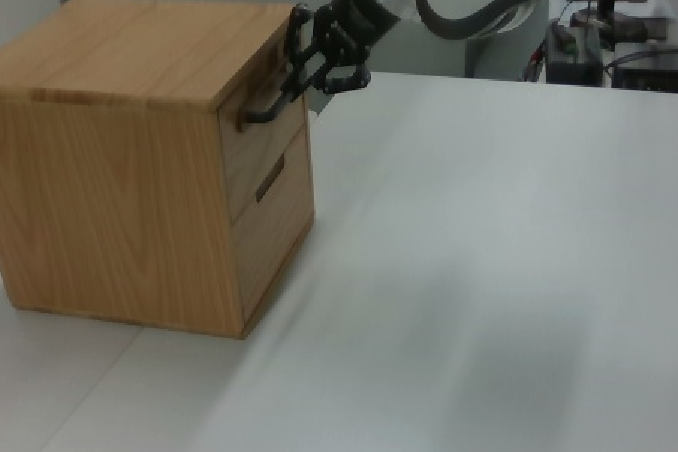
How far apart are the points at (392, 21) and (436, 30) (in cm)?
14.1
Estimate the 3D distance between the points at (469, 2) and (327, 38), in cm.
24.5
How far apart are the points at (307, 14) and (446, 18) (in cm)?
24.7
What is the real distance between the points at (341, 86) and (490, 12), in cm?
27.1
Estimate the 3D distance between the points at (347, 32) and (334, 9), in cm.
3.2
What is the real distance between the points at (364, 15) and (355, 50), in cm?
5.8
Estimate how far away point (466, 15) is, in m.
0.93
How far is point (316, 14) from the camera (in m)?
1.12
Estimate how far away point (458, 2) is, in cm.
92.0
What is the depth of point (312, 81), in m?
1.16
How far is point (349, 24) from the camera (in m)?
1.08
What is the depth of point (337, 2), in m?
1.09
